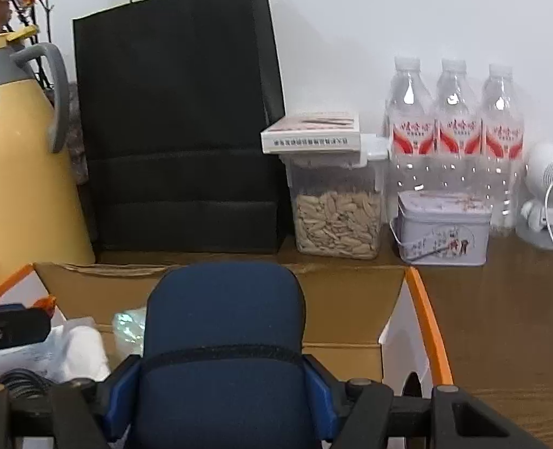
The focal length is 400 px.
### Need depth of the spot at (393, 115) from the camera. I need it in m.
That's 0.468 metres.

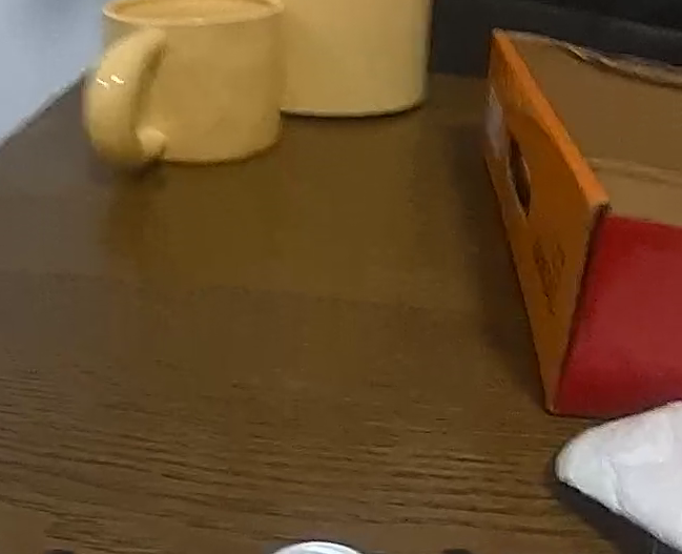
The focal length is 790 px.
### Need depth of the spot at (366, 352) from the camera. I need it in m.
That's 0.259 metres.

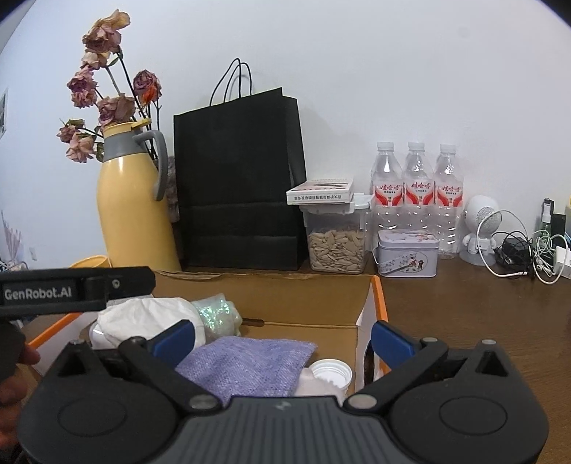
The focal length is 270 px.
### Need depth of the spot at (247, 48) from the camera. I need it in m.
That's 0.508 metres.

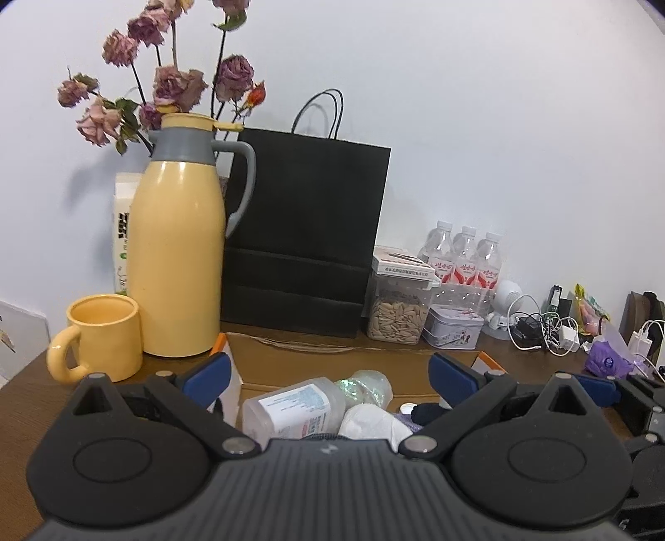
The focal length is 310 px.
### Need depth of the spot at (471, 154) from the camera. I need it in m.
That's 0.582 metres.

